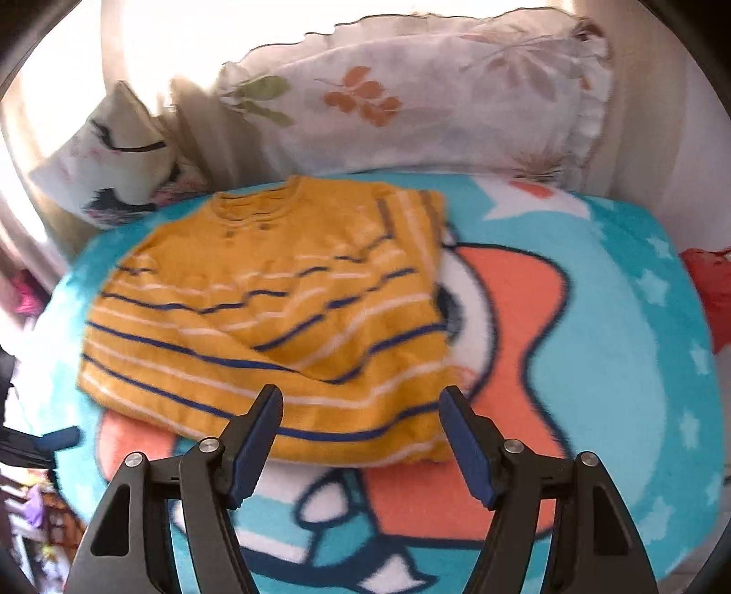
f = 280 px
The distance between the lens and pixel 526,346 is 19.0 cm.
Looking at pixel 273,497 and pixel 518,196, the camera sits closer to pixel 273,497.
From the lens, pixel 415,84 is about 23.6 cm away.
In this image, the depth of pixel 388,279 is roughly 20.1 cm.
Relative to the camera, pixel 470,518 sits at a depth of 13.2 cm.
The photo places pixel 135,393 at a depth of 20.0 cm.
